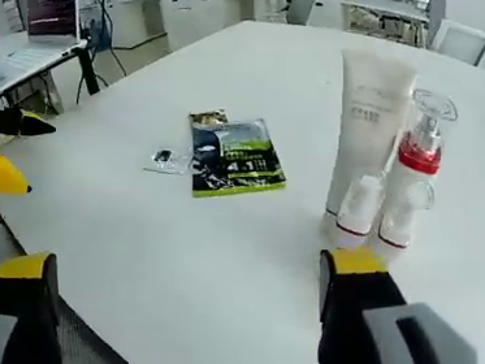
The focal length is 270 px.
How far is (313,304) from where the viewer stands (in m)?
0.230

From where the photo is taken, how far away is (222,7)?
2.280 metres

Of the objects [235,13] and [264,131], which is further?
[235,13]

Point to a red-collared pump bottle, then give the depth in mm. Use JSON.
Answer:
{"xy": [411, 174], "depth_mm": 181}

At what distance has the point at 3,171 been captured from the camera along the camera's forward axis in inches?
5.22

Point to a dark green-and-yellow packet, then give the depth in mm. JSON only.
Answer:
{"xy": [235, 155], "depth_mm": 381}

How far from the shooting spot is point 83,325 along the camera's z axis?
0.201 metres

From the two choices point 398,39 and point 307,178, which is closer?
point 307,178

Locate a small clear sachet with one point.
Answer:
[165, 161]

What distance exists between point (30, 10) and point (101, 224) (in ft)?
2.333

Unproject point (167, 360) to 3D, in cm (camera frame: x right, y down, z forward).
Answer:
(-5.3, 15.4, 18.9)

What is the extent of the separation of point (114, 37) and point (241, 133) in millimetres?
3704

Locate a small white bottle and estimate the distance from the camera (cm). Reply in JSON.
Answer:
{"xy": [359, 210], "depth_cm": 17.8}

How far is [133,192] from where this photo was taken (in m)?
0.330

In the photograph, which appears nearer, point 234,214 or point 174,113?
point 234,214

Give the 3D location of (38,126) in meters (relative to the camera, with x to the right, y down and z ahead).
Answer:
(-0.223, -0.054, 0.235)

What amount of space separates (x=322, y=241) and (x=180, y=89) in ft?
1.443

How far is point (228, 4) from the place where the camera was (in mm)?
2318

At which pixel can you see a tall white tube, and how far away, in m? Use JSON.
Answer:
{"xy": [367, 128], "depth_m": 0.197}

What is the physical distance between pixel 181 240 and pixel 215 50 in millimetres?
663

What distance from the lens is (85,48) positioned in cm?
46.9

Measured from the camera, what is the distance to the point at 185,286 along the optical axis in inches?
9.61
